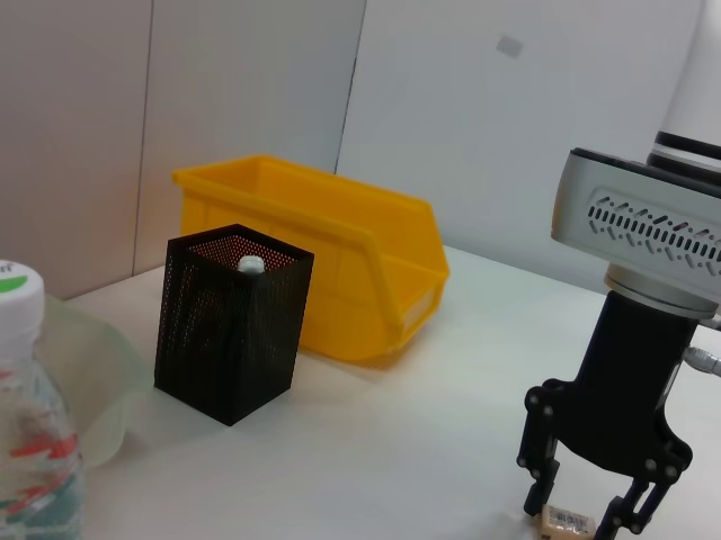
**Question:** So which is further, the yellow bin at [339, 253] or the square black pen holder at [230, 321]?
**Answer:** The yellow bin.

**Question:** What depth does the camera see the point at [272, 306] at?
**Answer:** 44.7 cm.

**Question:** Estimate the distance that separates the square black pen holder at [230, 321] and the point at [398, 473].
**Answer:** 14.6 cm.

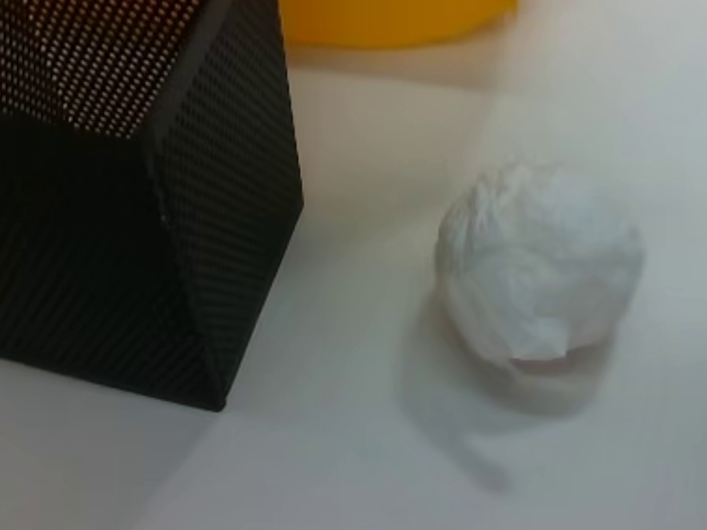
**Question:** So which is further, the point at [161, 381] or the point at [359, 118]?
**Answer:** The point at [359, 118].

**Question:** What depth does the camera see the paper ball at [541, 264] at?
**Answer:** 27.2 cm.

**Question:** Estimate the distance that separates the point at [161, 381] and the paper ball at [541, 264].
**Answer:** 10.0 cm.

